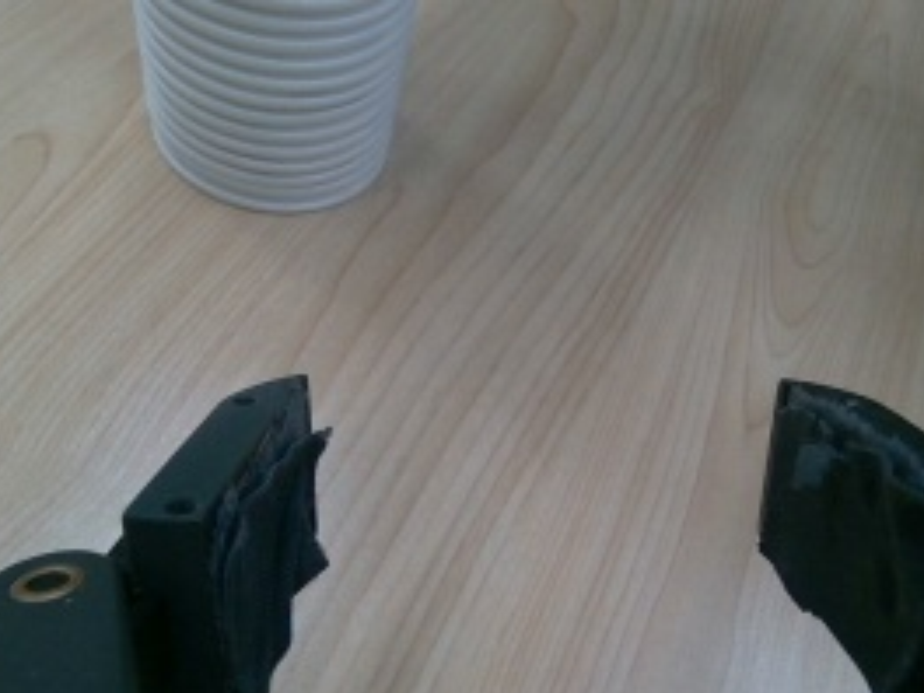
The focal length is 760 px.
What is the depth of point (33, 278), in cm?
19.6
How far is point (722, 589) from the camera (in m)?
0.195
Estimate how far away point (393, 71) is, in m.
0.206
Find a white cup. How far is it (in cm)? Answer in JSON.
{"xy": [271, 75], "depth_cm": 18.4}
